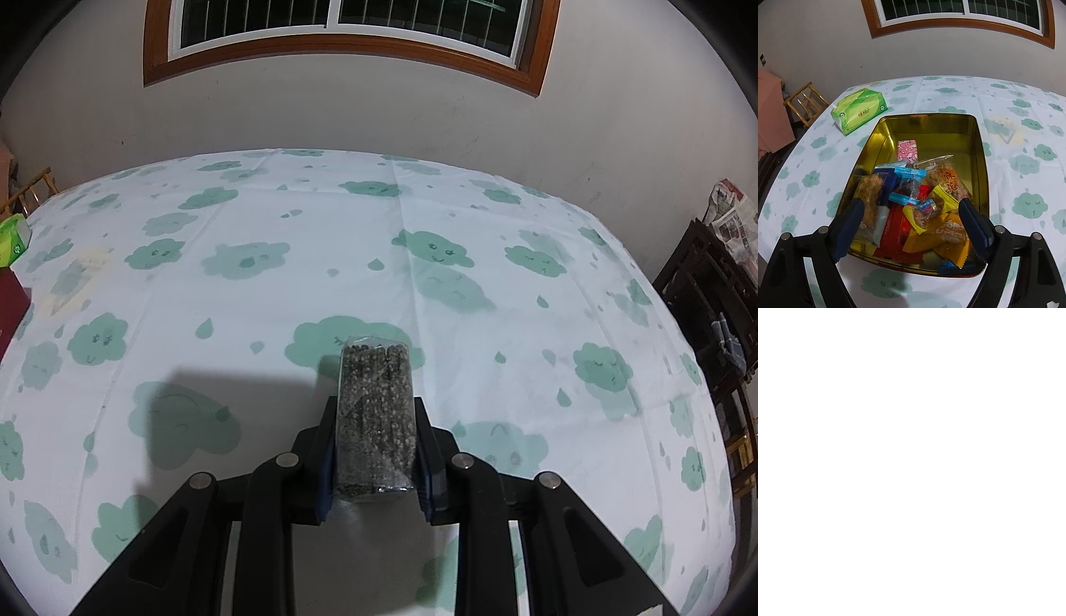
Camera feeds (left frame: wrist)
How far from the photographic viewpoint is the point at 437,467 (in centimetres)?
7.4

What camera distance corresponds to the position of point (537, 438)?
131mm

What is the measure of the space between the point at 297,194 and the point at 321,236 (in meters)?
0.088

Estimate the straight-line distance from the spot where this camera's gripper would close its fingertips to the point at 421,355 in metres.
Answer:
0.044

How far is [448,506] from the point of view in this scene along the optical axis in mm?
64

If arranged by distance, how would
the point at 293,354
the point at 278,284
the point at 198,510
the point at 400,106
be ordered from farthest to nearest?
1. the point at 400,106
2. the point at 278,284
3. the point at 293,354
4. the point at 198,510

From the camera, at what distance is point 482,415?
0.453 ft

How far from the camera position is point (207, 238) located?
207 mm

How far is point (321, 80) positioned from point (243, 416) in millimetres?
1066

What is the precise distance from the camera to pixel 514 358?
0.164 metres

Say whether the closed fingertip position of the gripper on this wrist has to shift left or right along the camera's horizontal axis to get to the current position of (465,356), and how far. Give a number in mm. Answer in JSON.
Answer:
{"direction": "right", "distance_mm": 52}

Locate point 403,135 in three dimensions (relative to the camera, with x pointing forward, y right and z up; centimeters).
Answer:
(87.2, 10.9, 68.8)

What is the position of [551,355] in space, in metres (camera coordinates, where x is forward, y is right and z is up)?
(0.170, 0.120, -0.018)

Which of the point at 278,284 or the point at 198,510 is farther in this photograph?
the point at 278,284

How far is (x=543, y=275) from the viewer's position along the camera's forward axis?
230 millimetres

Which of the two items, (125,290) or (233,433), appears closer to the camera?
(233,433)

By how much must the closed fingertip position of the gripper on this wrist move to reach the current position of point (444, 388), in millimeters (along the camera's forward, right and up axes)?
(17, 36, 5)

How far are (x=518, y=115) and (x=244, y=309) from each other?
116.2 cm

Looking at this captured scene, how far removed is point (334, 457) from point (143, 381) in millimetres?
121

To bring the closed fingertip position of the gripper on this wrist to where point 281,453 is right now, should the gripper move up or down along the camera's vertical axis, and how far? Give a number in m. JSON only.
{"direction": "down", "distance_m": 0.018}

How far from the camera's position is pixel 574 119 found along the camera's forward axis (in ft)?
2.370

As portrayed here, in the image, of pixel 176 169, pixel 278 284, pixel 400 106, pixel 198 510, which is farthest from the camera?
pixel 400 106

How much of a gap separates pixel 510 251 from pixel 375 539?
0.252m

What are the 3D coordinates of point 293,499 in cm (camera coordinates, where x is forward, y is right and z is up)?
(6.6, -2.1, -4.6)

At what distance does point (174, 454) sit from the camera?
0.103 meters

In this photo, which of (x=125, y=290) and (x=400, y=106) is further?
(x=400, y=106)

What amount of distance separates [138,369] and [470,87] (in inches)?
45.12
